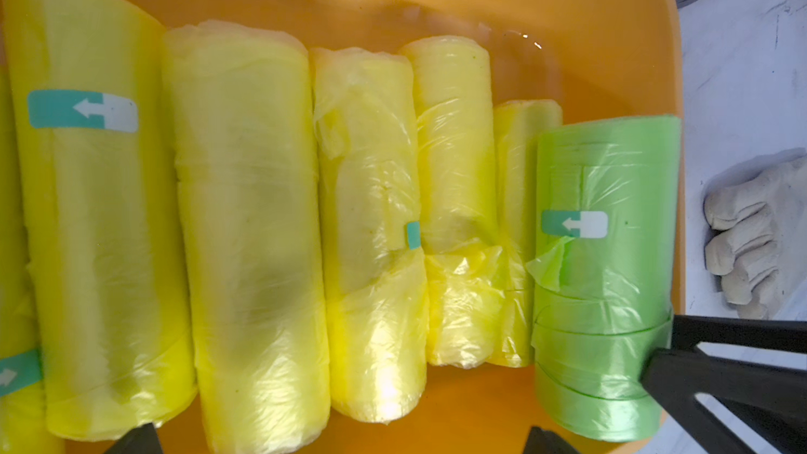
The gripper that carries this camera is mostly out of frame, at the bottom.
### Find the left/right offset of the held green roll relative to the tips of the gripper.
Right by 10.1 cm.

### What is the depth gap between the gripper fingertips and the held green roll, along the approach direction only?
6.6 cm.

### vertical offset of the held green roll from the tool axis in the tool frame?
Up by 1.1 cm.

